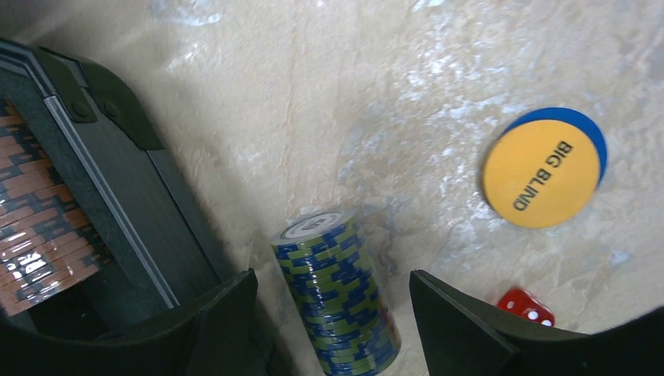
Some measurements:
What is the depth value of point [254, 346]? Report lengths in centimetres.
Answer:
16.8 cm
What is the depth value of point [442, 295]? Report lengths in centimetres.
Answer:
10.5 cm
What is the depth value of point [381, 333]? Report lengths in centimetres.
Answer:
14.2 cm
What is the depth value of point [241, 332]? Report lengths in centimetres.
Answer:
12.0 cm
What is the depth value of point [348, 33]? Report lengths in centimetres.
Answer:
14.9 cm
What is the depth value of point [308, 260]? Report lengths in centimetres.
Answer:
13.2 cm
